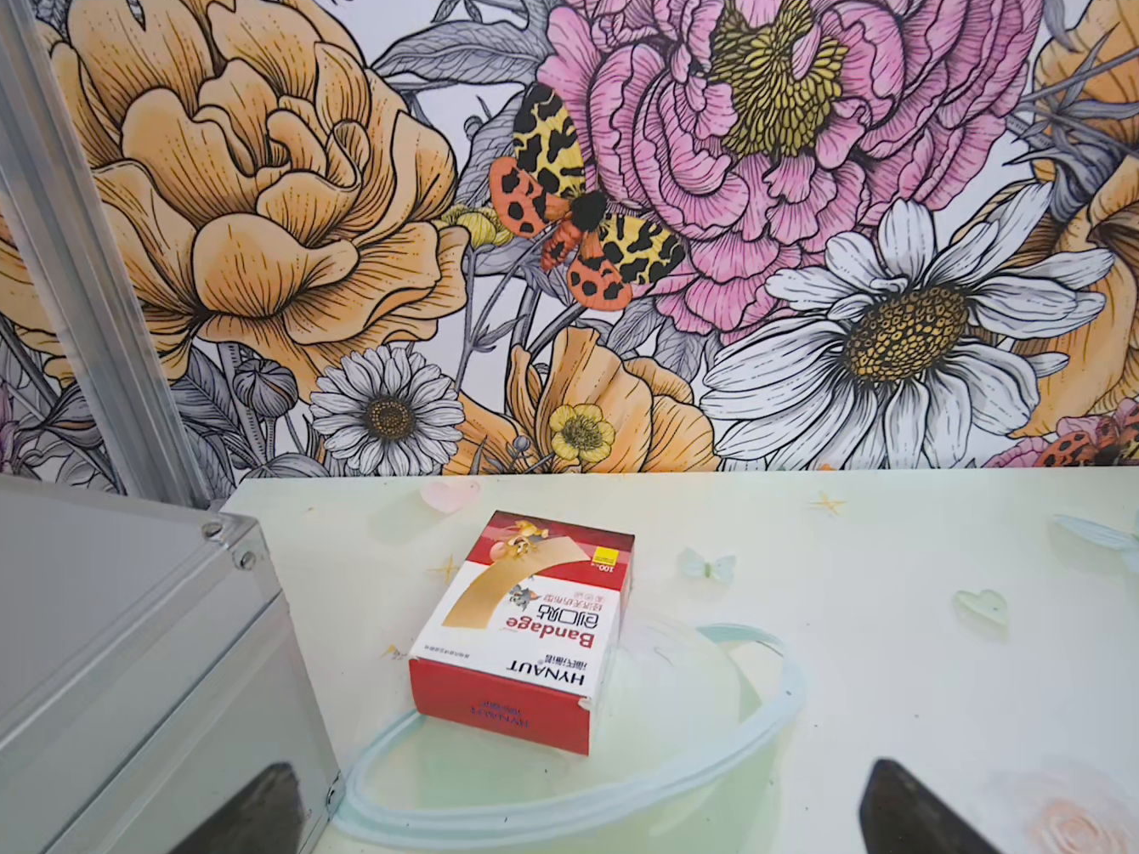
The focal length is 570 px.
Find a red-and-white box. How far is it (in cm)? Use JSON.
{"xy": [507, 662], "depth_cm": 30.1}
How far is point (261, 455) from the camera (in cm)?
50.2
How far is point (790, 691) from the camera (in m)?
0.347
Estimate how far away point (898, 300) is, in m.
0.477
